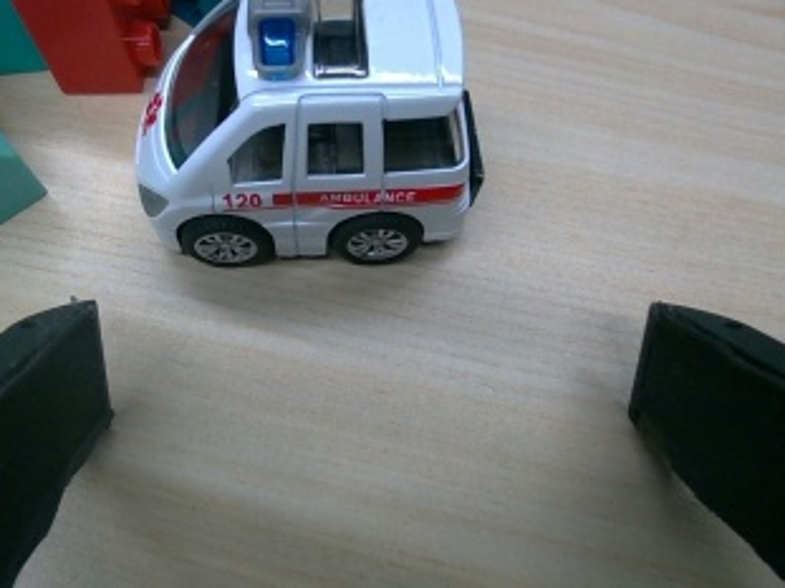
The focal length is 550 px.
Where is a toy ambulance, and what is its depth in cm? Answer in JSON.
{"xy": [306, 155], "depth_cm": 8.5}
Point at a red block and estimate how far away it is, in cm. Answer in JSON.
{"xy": [92, 21], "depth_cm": 11.1}
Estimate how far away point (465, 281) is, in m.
0.11
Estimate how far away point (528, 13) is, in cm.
14.1
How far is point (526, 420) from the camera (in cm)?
9.6
